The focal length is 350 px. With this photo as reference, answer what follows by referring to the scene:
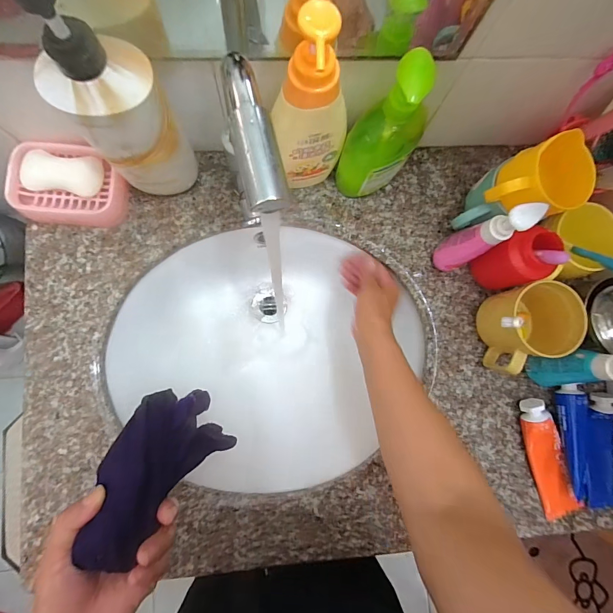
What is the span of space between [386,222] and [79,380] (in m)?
0.441

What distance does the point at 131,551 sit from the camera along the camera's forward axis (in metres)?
0.262

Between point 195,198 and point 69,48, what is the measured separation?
222 millimetres

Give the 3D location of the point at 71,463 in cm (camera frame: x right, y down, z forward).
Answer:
(-28.2, 18.7, 42.3)

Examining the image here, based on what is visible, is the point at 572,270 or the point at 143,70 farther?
the point at 572,270

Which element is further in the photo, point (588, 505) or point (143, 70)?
point (588, 505)

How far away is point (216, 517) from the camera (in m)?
0.427

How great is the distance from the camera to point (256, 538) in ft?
1.403

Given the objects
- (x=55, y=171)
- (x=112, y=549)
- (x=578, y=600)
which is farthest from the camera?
(x=578, y=600)

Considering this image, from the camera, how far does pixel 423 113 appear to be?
0.380m

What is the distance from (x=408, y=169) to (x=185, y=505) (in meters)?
0.523

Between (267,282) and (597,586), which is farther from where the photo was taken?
(597,586)

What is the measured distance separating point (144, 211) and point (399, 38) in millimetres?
349

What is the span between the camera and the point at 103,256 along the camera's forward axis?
449 millimetres

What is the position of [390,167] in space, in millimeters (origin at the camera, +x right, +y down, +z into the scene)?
(100, -165, 419)

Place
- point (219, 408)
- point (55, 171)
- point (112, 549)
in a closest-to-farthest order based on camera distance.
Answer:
1. point (112, 549)
2. point (55, 171)
3. point (219, 408)

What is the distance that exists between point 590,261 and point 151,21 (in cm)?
51.9

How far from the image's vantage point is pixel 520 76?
45.6 centimetres

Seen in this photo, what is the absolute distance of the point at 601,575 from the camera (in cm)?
123.2

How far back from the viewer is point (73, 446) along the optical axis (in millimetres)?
425

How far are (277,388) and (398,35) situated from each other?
19.40 inches

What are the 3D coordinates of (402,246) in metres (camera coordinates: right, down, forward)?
(0.130, -0.081, 0.480)

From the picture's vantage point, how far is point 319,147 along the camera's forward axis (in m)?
0.389
